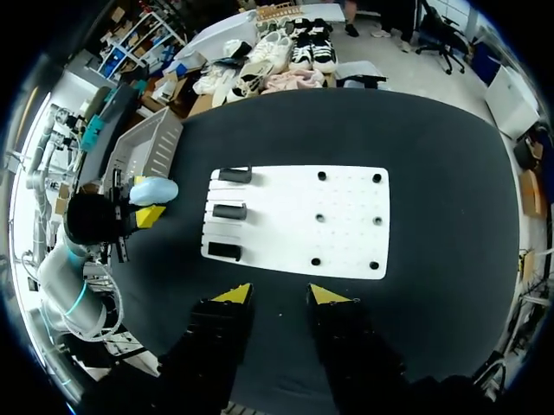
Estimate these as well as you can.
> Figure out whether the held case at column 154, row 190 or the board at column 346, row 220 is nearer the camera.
held case
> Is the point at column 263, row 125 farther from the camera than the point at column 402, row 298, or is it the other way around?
point at column 263, row 125
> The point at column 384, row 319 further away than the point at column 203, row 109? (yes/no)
no
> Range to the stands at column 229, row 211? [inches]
10.4
